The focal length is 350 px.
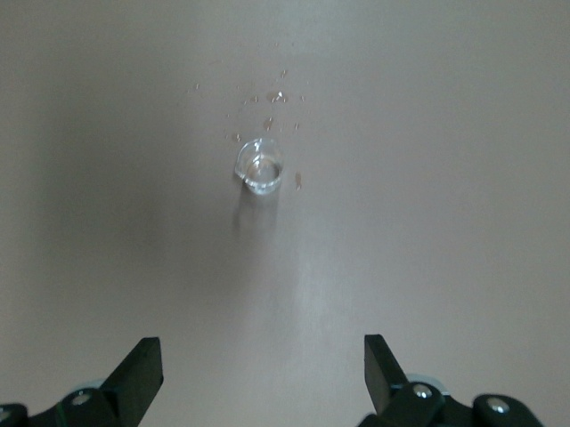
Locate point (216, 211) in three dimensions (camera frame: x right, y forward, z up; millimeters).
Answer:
(-83, 409, 4)

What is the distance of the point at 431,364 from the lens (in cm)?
40.2

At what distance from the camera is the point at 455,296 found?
16.24 inches

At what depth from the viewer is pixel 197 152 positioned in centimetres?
41.5

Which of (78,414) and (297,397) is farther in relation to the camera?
(297,397)

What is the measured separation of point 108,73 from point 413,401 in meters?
0.47

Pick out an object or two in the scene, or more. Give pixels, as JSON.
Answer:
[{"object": "glass", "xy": [259, 165]}]

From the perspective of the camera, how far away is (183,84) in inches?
16.66

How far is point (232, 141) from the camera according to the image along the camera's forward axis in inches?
16.48

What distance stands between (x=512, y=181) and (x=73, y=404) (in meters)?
0.49

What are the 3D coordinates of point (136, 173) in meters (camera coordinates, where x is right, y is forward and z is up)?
(-0.179, 0.409, 0.049)

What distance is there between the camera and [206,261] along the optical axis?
0.40 metres

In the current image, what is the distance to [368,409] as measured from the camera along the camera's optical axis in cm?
39.3

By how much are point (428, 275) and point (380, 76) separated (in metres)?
0.26

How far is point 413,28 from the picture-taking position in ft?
1.46

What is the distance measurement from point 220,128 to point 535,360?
1.550ft

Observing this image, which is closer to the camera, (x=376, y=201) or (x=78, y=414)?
(x=78, y=414)
